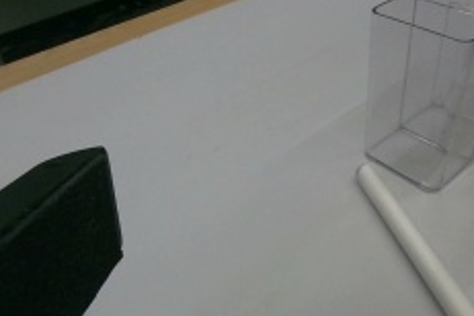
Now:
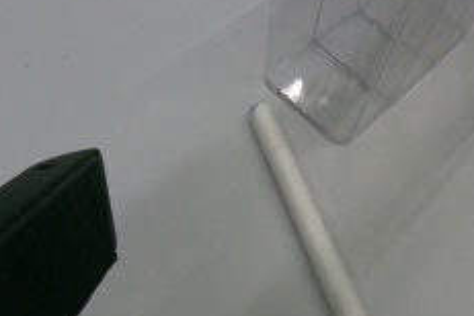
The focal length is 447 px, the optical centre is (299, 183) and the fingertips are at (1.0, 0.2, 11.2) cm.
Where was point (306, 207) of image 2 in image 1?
[410, 230]
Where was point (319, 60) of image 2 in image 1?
[406, 138]
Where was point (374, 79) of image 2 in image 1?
[450, 145]
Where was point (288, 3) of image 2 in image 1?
[378, 103]
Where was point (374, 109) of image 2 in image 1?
[456, 166]
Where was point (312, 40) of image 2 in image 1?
[399, 125]
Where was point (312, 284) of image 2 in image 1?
[423, 291]
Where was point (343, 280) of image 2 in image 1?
[448, 281]
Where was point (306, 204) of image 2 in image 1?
[410, 228]
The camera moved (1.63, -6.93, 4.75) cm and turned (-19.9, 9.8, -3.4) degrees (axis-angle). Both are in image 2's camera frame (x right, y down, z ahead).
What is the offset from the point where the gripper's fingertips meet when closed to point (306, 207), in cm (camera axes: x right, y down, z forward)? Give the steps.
In image 1: (410, 230)
Lens distortion: small
Without the rotation = (410, 230) rotated by (19.9, -9.8, 3.4) degrees = (334, 77)
Disparity in y = 77 - 207 = -130 px
Pixels from centre = 77 - 183 = -106 px
Depth = (focal length * move down - pixels from centre * move ahead) / disparity = (447 * (-6.93) - (-106) * 4.75) / (-130) = (-3097.71 - (-503.5)) / (-130) = -2594.21 / (-130) = 20.0 cm
Right of the camera = (x - centre x) * depth / focal length = (306 - 299) * 20.0 / 447 = 0.3 cm
Down from the camera = (y - centre y) * depth / focal length = (207 - 183) * 20.0 / 447 = 1.1 cm
Offset = (right, down, depth) - fingertips = (0.3, 1.1, 20.0) - (1.0, 0.2, 11.2) = (-0.7, 0.9, 8.8) cm
If I closed now, would that point be between the fingertips? no
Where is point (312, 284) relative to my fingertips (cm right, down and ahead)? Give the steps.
In image 1: (423, 291)
Lens distortion: small
Without the rotation = (423, 291) rotated by (19.9, -9.8, 3.4) degrees = (339, 137)
Disparity in y = 137 - 284 = -147 px
Pixels from centre = 137 - 183 = -46 px
Depth = (focal length * move down - pixels from centre * move ahead) / disparity = (447 * (-6.93) - (-46) * 4.75) / (-147) = (-3097.71 - (-218.5)) / (-147) = -2879.21 / (-147) = 19.6 cm
Right of the camera = (x - centre x) * depth / focal length = (312 - 299) * 19.6 / 447 = 0.6 cm
Down from the camera = (y - centre y) * depth / focal length = (284 - 183) * 19.6 / 447 = 4.4 cm
Offset = (right, down, depth) - fingertips = (0.6, 4.4, 19.6) - (1.0, 0.2, 11.2) = (-0.4, 4.2, 8.4) cm
If I closed now, would that point be between the fingertips? no
